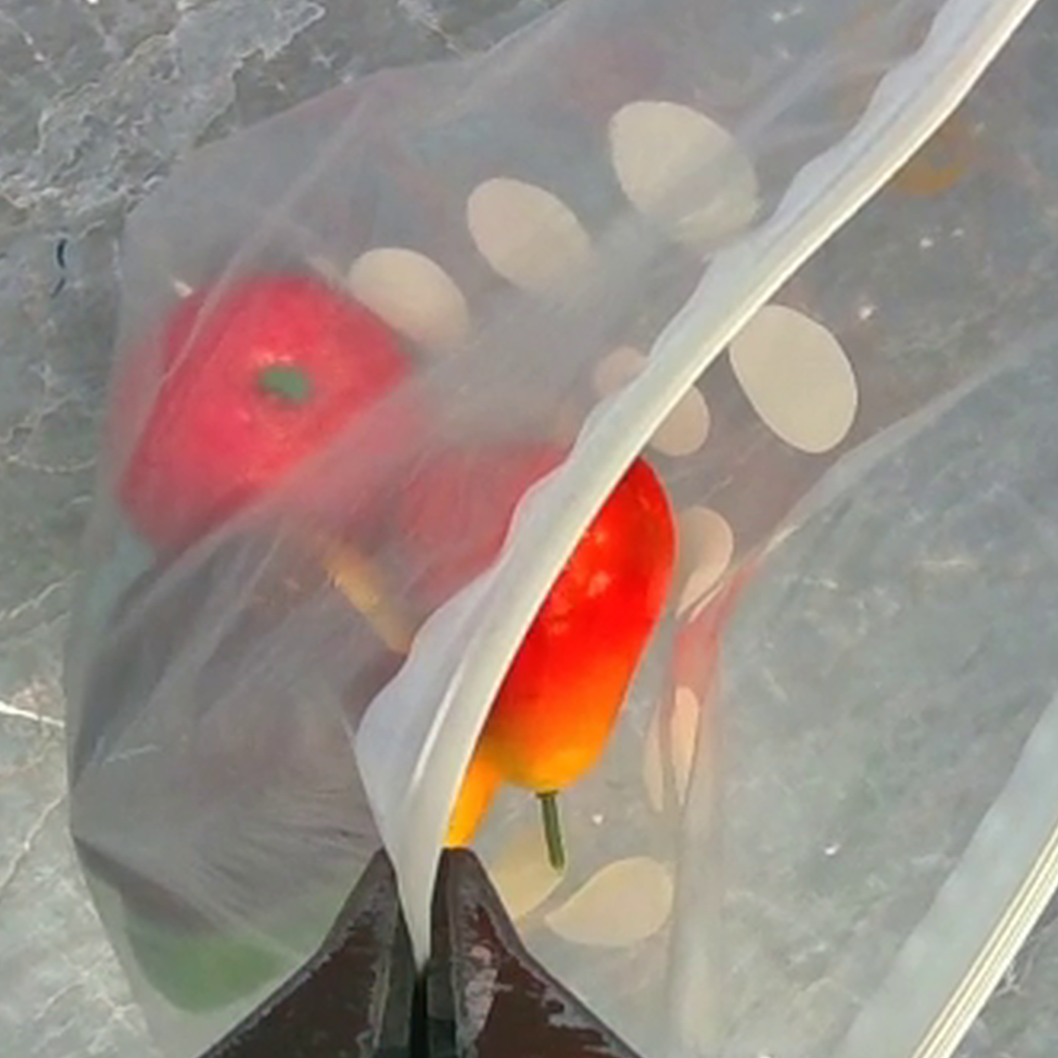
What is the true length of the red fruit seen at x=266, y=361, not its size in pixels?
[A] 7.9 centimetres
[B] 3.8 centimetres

A

